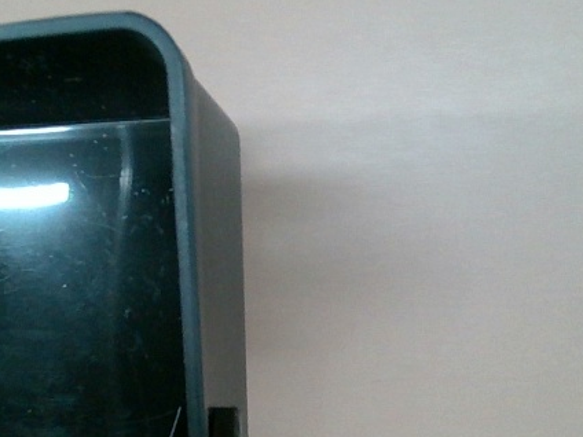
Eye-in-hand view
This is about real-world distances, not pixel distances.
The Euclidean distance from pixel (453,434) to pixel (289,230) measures 0.177 meters.
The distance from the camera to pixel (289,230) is 0.349 meters.
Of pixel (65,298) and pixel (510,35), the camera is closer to pixel (65,298).
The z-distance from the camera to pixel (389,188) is 0.344 meters.
